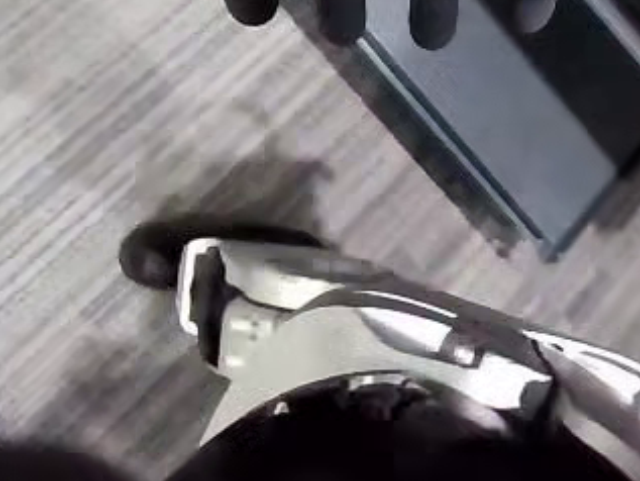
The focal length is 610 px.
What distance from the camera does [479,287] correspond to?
2.198ft

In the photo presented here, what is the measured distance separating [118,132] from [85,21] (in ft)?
0.336

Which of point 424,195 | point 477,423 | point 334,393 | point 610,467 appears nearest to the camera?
point 610,467

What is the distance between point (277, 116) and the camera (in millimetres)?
614

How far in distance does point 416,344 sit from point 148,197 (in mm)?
429

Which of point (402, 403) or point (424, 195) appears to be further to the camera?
point (424, 195)

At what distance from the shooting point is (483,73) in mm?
521

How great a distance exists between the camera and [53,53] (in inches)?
22.60

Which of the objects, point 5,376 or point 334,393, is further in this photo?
point 5,376

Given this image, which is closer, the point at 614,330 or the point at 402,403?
the point at 402,403

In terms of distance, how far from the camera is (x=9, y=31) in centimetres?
56.7

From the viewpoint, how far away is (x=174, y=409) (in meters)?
0.616

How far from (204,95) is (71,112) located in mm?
114

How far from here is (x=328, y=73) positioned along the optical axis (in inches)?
24.46

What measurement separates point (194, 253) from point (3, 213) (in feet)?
0.542

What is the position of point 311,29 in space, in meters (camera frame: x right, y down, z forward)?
(-0.007, -0.213, 0.614)

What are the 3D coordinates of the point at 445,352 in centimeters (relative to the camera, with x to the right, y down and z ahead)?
(4.5, 3.9, 21.7)

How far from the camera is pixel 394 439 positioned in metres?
0.190

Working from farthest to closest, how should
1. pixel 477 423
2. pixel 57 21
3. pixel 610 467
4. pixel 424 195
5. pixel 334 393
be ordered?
1. pixel 424 195
2. pixel 57 21
3. pixel 334 393
4. pixel 477 423
5. pixel 610 467

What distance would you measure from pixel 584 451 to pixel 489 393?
0.137ft

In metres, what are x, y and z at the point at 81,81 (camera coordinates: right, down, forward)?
(-0.210, -0.144, 0.580)

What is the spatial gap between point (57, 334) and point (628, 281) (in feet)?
2.004

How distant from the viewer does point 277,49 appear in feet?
1.999
